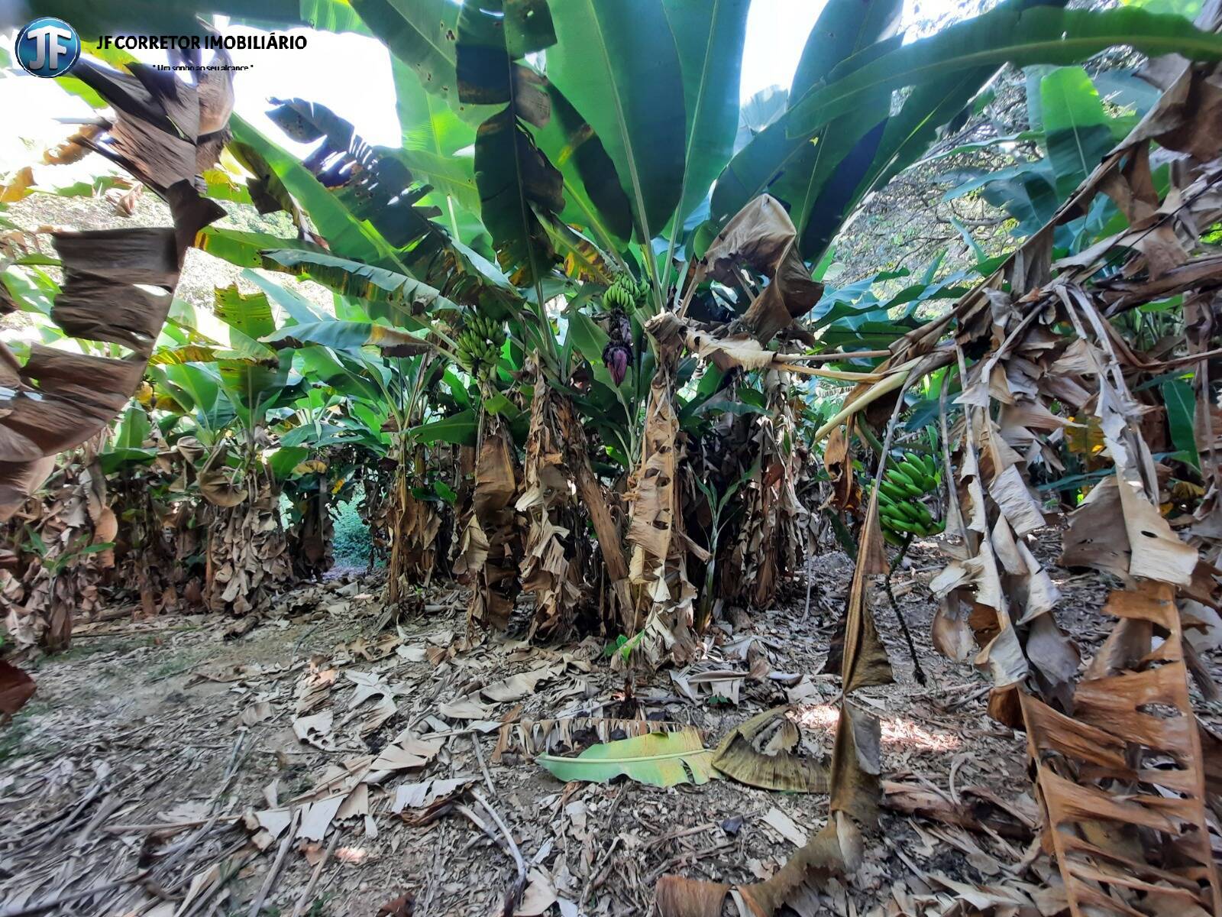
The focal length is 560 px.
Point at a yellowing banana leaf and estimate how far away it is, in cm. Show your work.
Position in the image: (639, 761)
Opposite edges: (535, 759), (712, 757)
Apparent span = sqrt((712 - 535)**2 + (759 - 757)**2) = 177 px
Actual span ~ 70.8 cm
Depth = focal length * actual span / apparent span = 560 * 70.8 / 177 = 224.0 cm
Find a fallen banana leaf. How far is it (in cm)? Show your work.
Position in the image: (568, 729)
Opposite edges: (498, 741), (681, 724)
Apparent span = sqrt((681 - 498)**2 + (741 - 724)**2) = 184 px
Actual span ~ 82.5 cm
Depth = focal length * actual span / apparent span = 560 * 82.5 / 184 = 251.1 cm
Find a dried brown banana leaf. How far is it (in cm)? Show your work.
Position in the image: (769, 766)
Opposite edges: (722, 739), (828, 782)
Apparent span = sqrt((828 - 722)**2 + (782 - 739)**2) = 114 px
Actual span ~ 44.9 cm
Depth = focal length * actual span / apparent span = 560 * 44.9 / 114 = 220.6 cm
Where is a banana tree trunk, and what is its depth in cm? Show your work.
Position in the image: (492, 529)
Opposite edges: (489, 627), (496, 415)
Apparent span = sqrt((496 - 489)**2 + (627 - 415)**2) = 212 px
Actual span ~ 135.7 cm
Depth = focal length * actual span / apparent span = 560 * 135.7 / 212 = 358.5 cm
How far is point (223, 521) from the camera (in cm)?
472.3
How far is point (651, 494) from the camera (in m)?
2.757
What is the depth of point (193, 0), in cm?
194.3
